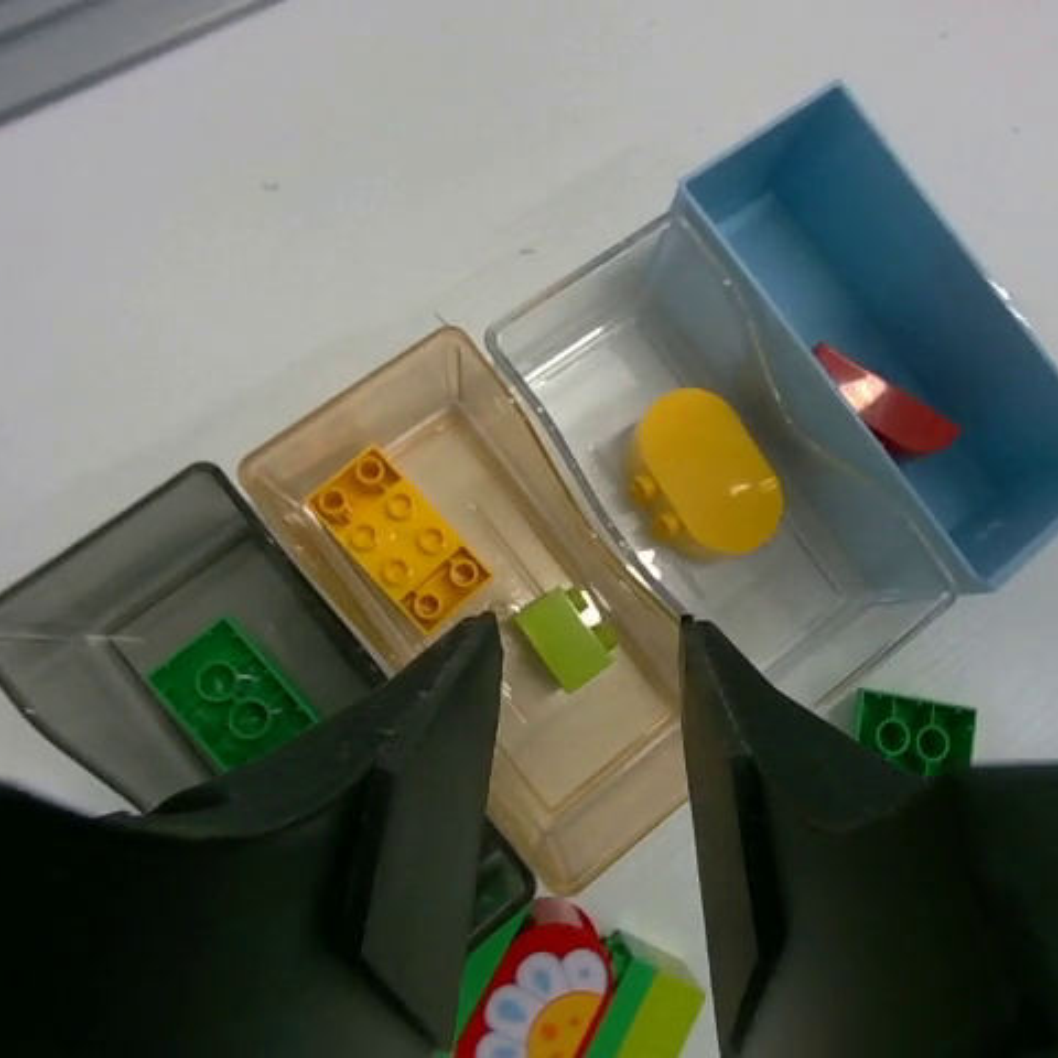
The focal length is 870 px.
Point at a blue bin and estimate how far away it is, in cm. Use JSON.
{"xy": [840, 254], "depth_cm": 34.9}
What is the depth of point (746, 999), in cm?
7.6
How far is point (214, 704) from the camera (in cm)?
27.8
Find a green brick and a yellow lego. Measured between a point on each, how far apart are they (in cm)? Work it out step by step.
Green brick: pixel (223, 688), depth ≈ 28.0 cm
Yellow lego: pixel (375, 512), depth ≈ 29.7 cm
Offset in the image plane ≈ 7.3 cm
Depth offset = 29.7 - 28.0 = 1.7 cm
Total distance = √(offset in the image plane² + depth offset²) = √(7.3² + 1.7²) = 7.5 cm
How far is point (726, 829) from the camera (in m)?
0.081
